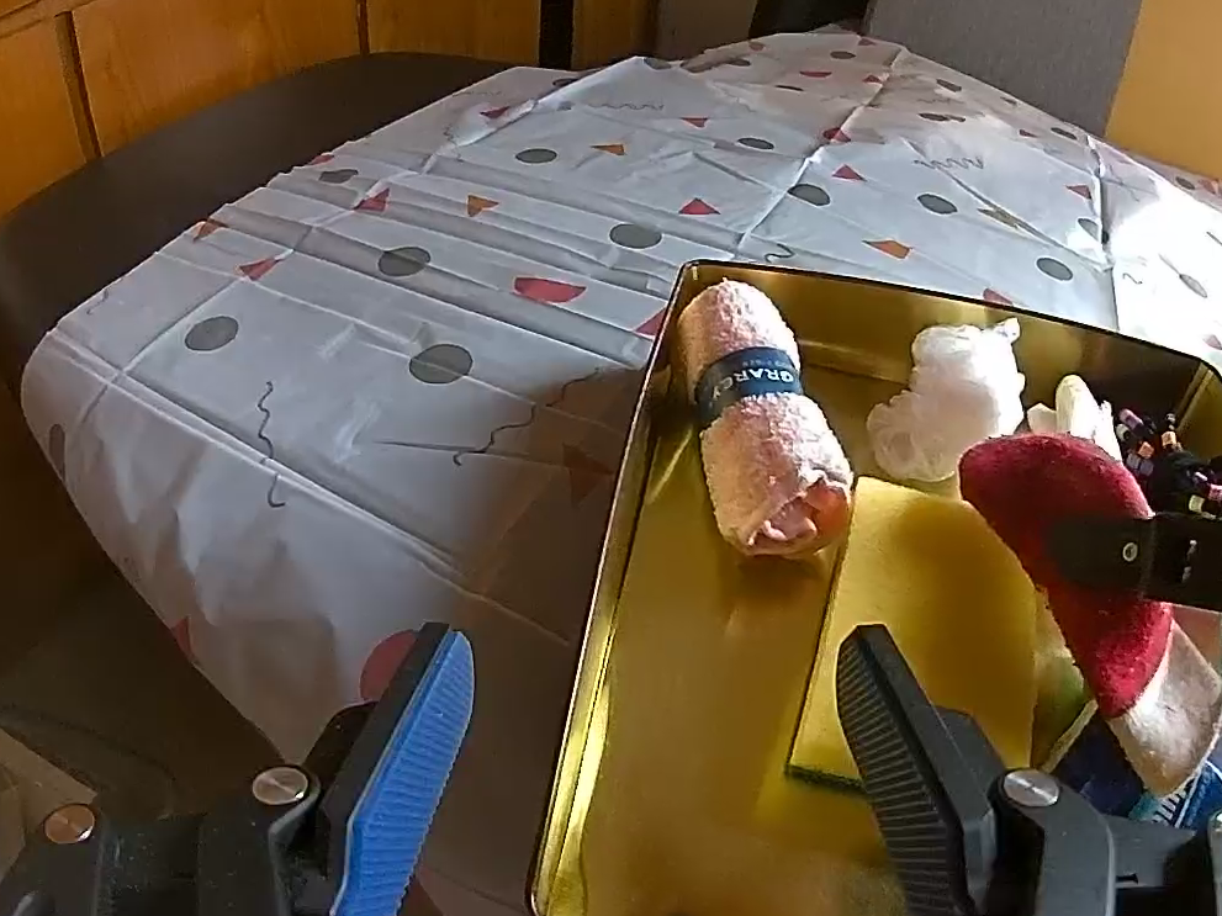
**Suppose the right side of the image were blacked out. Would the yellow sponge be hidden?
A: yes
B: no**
A

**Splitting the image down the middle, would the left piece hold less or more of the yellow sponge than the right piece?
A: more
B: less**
B

